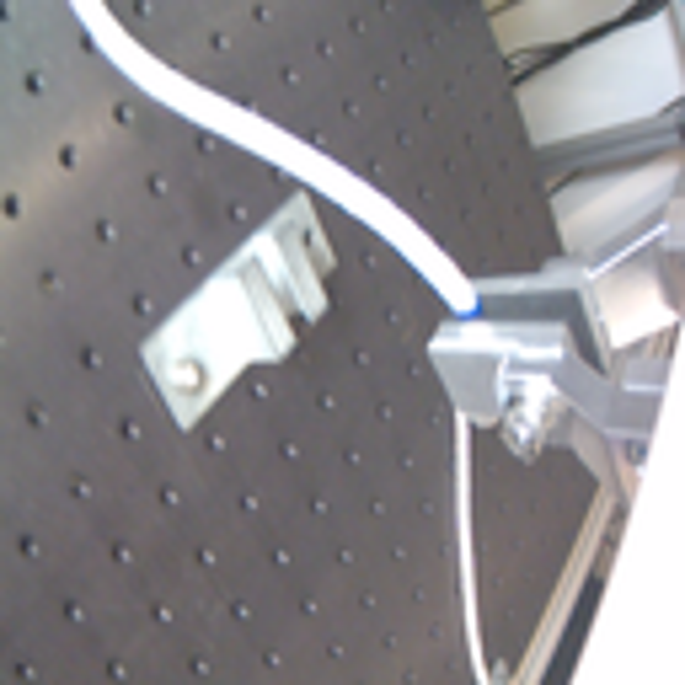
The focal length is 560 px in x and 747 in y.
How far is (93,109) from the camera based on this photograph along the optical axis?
18.6 centimetres

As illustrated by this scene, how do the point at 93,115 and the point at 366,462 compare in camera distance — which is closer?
the point at 93,115

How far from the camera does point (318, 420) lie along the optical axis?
0.245 m

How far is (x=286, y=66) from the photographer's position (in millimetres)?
236

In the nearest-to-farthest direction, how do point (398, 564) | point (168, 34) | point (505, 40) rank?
point (168, 34) < point (398, 564) < point (505, 40)

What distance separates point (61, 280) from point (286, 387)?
9.8 cm

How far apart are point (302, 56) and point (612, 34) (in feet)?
2.849

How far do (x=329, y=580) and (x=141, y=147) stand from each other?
16.1cm

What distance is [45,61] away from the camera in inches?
6.86

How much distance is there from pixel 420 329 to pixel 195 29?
153 millimetres

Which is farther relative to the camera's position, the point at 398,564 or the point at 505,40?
the point at 505,40

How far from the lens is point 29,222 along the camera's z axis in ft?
0.566

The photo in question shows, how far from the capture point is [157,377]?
0.199 meters

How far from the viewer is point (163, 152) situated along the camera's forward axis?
20.2 cm

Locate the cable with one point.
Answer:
(329, 168)

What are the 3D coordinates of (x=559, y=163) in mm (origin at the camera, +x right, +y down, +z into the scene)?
(432, -261, 1021)

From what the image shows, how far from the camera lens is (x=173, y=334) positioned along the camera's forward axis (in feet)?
0.663

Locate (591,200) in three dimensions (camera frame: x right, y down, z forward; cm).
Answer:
(53.2, -22.2, 108.8)
